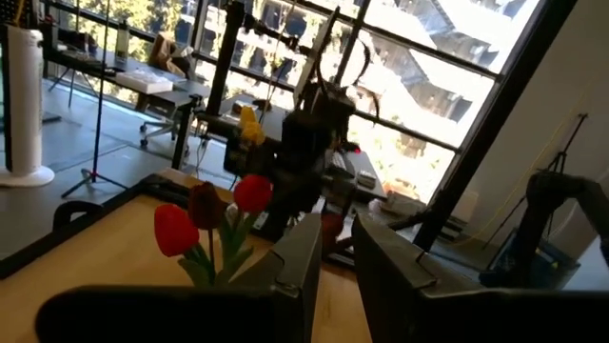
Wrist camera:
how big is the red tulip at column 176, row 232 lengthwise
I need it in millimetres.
44 millimetres

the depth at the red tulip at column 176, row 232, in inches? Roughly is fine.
10 inches

